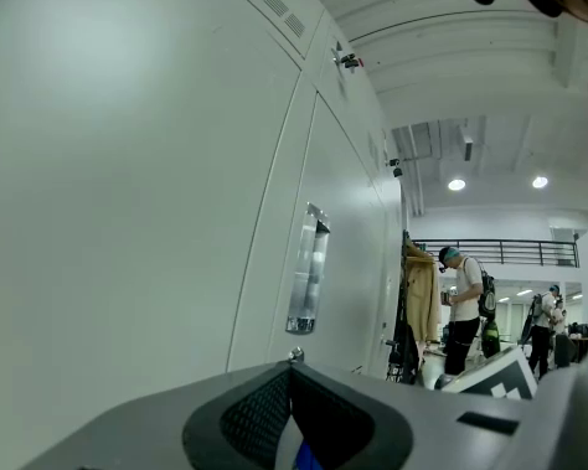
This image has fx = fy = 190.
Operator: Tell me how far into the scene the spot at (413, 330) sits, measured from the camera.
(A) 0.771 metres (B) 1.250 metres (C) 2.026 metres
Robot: B
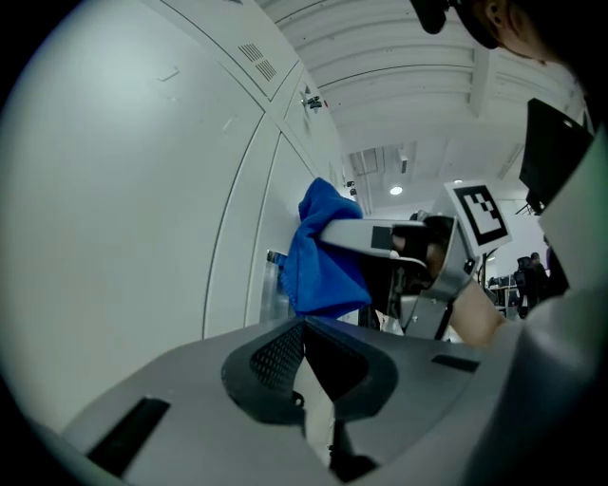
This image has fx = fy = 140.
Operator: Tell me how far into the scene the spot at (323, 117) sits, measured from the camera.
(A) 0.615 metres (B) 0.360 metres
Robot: B
